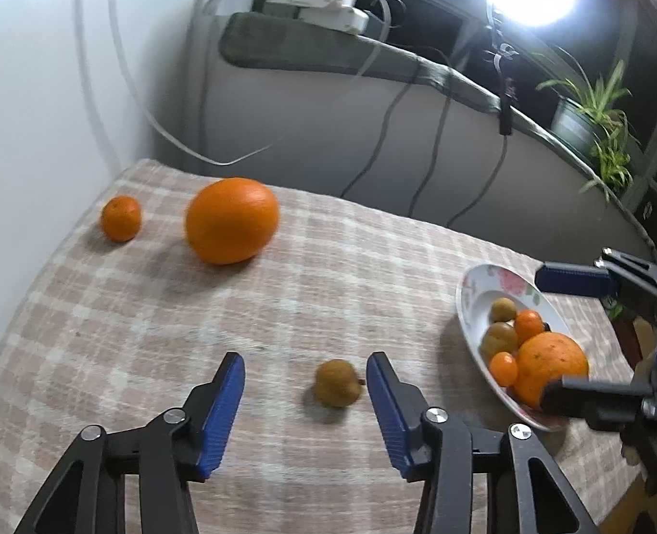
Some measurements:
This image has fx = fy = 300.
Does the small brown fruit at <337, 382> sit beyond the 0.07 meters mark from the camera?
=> Yes
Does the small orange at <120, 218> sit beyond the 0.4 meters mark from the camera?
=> No
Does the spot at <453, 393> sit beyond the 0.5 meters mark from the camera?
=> No
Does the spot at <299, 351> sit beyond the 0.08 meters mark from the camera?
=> Yes
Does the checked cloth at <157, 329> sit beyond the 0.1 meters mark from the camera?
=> Yes
